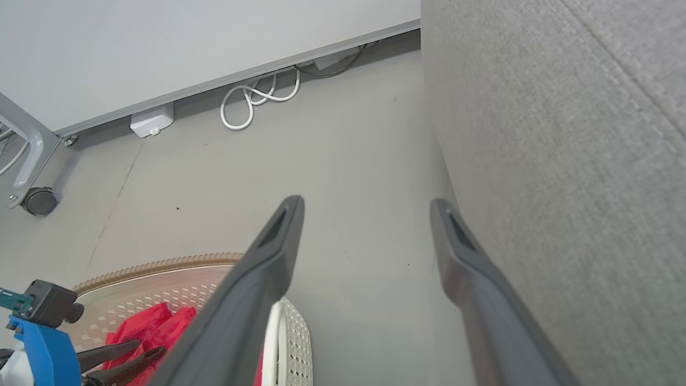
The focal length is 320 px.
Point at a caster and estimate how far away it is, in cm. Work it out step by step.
Pixel: (37, 201)
Opposite edges: (31, 213), (50, 188)
Size in pixels = sqrt((50 - 31)^2 + (213 - 188)^2) = 31 px
Real size: about 6.6 cm
Depth = focal length * real size / size in pixels = 320 * 6.6 / 31 = 68.1 cm
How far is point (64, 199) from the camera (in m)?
0.687
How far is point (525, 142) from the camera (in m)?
0.153
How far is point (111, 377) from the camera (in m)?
0.275
